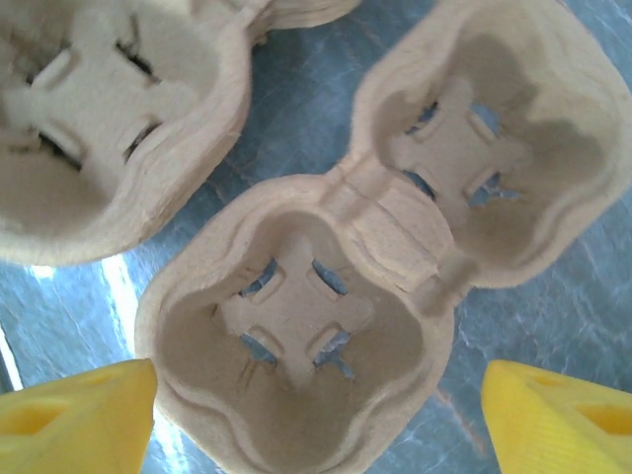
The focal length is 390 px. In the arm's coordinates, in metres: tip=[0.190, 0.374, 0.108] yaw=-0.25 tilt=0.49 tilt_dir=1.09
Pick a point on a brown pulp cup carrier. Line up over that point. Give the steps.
Brown pulp cup carrier: at (294, 370)
Going straight down, the gripper lands at: (298, 312)
Offset right in the image ≈ -0.002 m
Offset up in the image ≈ -0.027 m
Image right, in the arm's axes = (cos(yaw), sin(yaw)) = (cos(-0.25), sin(-0.25)) = (0.969, -0.247)
Image up, in the arm's axes = (-sin(yaw), cos(yaw)) = (0.247, 0.969)
Move = offset right × image right + offset up × image up = -0.002 × (0.969, -0.247) + (-0.027) × (0.247, 0.969) = (-0.009, -0.026) m
Target = tip + move = (0.190, 0.374) + (-0.009, -0.026) = (0.181, 0.348) m
Distance to move = √((-0.009)² + (-0.026)²) = 0.028 m
Lined up to begin with (within 0.02 m)? 0.028 ≥ 0.02, so no
